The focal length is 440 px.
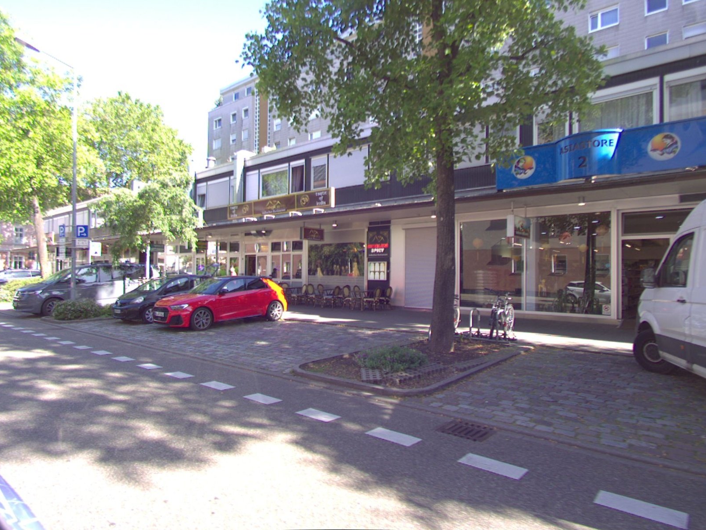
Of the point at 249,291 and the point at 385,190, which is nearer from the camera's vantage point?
the point at 249,291

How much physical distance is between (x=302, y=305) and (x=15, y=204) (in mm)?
17828

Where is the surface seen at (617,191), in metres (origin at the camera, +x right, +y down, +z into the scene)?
(7.16, -1.94, 12.14)

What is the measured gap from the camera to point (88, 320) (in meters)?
14.1

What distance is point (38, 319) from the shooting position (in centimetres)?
1520

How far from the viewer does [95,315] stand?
578 inches

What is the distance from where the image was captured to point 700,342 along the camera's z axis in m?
5.69

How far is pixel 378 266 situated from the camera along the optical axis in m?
17.3

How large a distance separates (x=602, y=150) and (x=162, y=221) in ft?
47.3

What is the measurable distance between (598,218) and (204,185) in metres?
20.1

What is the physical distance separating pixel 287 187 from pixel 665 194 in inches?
576

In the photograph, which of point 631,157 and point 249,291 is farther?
point 249,291

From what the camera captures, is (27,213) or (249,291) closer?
(249,291)

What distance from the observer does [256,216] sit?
19077 millimetres

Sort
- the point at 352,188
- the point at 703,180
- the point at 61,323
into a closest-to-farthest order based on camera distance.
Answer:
the point at 703,180 → the point at 61,323 → the point at 352,188

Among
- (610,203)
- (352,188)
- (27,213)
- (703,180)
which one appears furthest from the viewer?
(27,213)

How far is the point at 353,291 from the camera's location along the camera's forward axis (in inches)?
716

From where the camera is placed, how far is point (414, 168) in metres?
10.7

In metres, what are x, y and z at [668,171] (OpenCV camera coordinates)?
(6.91, -2.00, 9.84)

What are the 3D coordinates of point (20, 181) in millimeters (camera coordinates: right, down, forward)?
(-16483, -4026, 21363)

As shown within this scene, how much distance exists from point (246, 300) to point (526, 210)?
8940 millimetres

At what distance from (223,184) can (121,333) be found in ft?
46.3

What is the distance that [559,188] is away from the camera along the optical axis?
1121 cm
